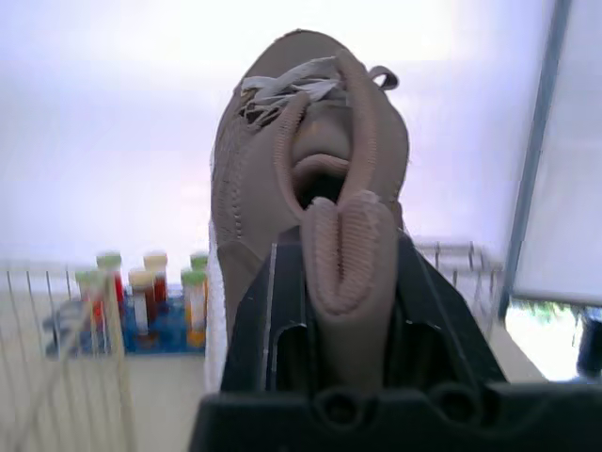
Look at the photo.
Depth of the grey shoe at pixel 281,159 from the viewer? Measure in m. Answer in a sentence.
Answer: The depth is 0.106 m.
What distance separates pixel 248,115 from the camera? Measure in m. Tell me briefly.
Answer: Depth: 0.137 m.
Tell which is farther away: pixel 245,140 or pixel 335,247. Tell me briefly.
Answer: Looks like pixel 245,140.
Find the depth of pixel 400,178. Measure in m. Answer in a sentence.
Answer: The camera is 0.111 m from pixel 400,178.
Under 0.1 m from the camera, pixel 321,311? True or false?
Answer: True.
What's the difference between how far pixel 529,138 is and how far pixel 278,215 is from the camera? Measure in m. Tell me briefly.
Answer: About 0.577 m.
